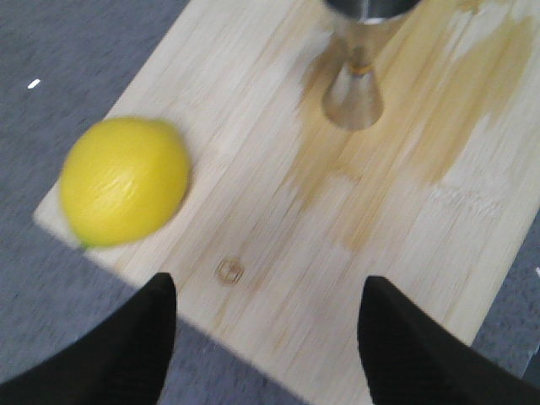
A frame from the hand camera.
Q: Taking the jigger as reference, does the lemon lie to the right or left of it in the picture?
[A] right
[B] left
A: B
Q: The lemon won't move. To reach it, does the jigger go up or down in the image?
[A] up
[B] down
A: B
